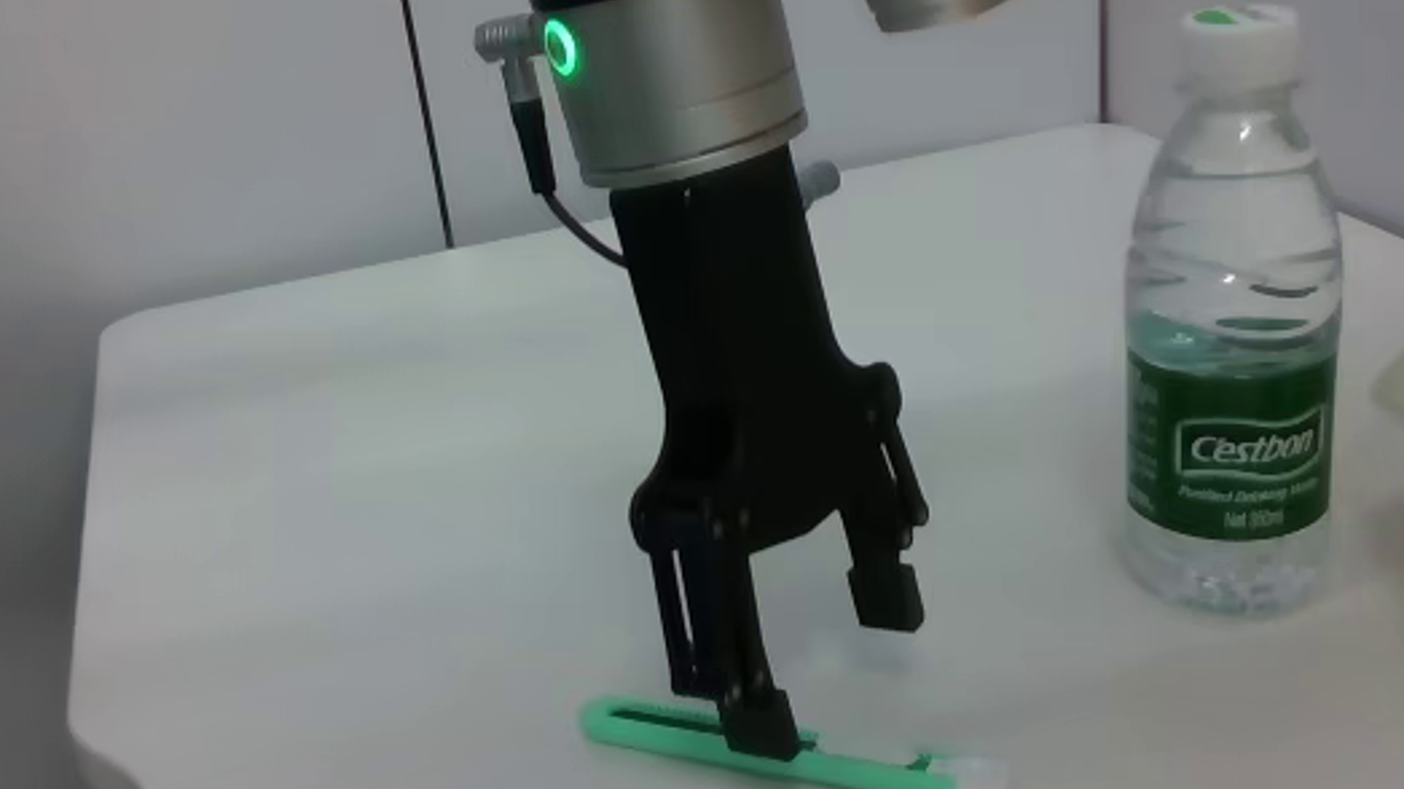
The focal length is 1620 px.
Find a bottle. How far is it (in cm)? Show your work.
Position in the image: (1233, 414)
Edge pixels: (1231, 613), (1237, 9)
Span in pixels = sqrt((1237 - 1231)^2 + (613 - 9)^2) = 604 px
Physical span: about 17.8 cm
Distance = focal length * physical span / span in pixels = 1620 * 17.8 / 604 = 47.7 cm
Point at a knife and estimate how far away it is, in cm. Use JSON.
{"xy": [787, 755], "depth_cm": 42.1}
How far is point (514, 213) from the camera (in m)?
0.92
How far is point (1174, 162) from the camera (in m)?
0.46
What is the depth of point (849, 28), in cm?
93.2
